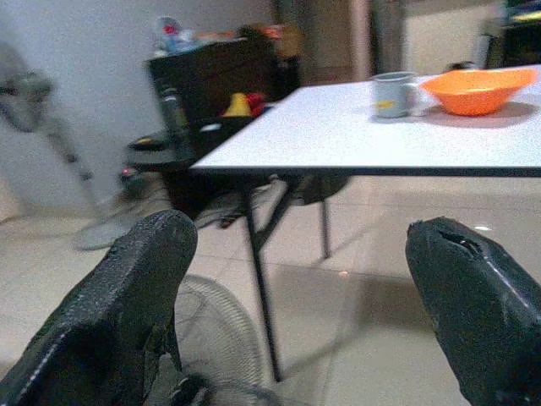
Q1. Is the gap between the camera and the mug at column 394, row 94 smaller than 300 millimeters?
[1] Yes
[2] No
A1. [2] No

Q2. Give the range difference of the spot at pixel column 426, row 115 relative to the spot at pixel column 526, row 163.
[1] 231 millimeters
[2] 145 millimeters
[3] 91 millimeters
A2. [1] 231 millimeters

Q3. For this image, determine the depth of the spot at pixel column 295, row 394.
[1] 465 millimeters
[2] 864 millimeters
A3. [2] 864 millimeters

Q4. depth from camera for the spot at pixel column 144, row 238
[1] 274 millimeters
[2] 141 millimeters
[3] 73 millimeters
[4] 533 millimeters
A4. [3] 73 millimeters

